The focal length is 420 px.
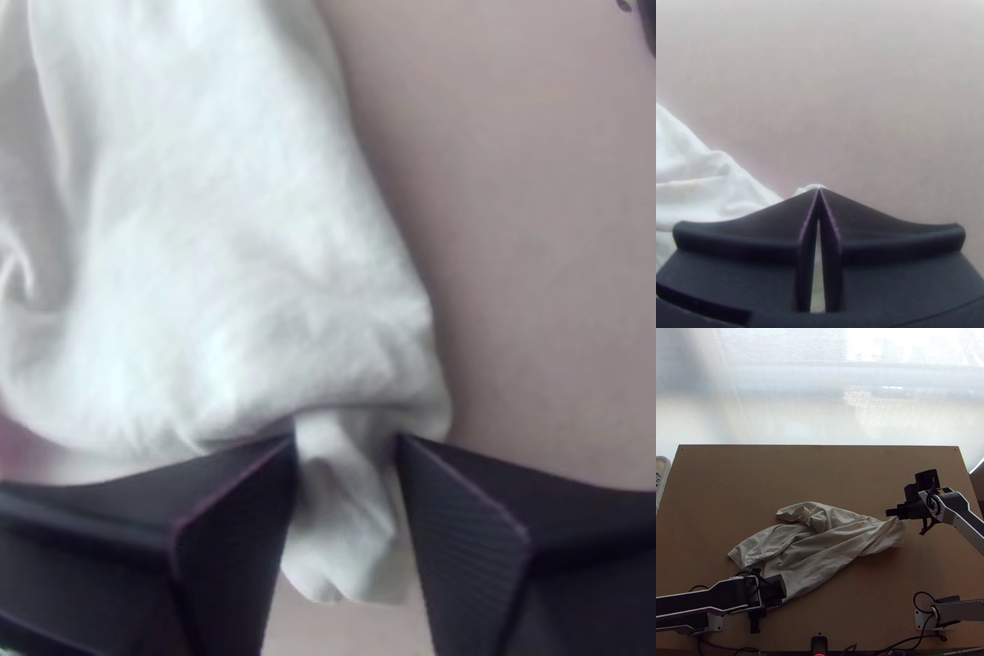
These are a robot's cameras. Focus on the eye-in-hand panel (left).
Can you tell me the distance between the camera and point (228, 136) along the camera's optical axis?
0.348ft

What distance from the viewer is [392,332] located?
10.0cm

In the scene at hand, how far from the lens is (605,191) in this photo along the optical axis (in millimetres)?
107

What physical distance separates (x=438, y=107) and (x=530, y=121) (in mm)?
29

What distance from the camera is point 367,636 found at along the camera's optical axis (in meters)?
0.136

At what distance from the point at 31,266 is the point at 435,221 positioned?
12.6 centimetres

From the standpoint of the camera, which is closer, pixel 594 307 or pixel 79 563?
pixel 79 563

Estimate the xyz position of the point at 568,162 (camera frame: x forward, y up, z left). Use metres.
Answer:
(0.107, 0.052, -0.074)

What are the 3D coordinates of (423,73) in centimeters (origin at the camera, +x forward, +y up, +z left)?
(10.8, 7.7, -2.8)

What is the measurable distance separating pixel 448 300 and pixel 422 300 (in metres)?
0.018

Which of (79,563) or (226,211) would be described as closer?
(79,563)

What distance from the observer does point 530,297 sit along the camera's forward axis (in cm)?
11.4

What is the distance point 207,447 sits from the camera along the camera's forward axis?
0.327ft

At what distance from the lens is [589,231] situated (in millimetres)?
109

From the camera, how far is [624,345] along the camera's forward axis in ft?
0.370

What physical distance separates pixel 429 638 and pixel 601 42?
23.9 cm

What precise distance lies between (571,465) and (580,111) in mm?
119

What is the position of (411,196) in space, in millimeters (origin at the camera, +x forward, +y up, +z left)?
(113, 37, -23)

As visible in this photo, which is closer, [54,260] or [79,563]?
[79,563]

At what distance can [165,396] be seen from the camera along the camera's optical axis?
0.335ft

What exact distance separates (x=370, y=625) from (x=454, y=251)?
14.2 centimetres
